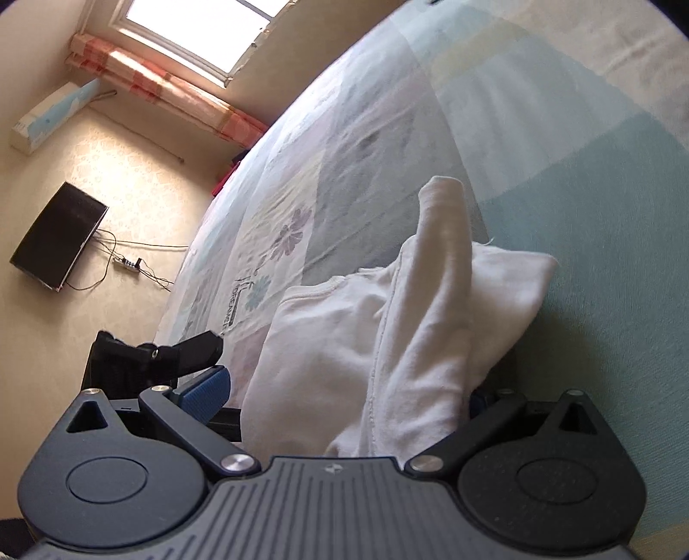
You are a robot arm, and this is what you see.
How long would a straight line from pixel 587,381 to the sleeve @ 443,241 be? No need to be exact.
roughly 11 cm
How long would a straight line from pixel 178,260 to pixel 131,178 be? No need to be exact.
roughly 79 cm
How long would a straight line from pixel 420,90 to pixel 256,167 be? No need to be exact.
roughly 84 cm
How long would a straight line from pixel 606,263 to pixel 112,209 be? No need to be exact.
roughly 250 cm
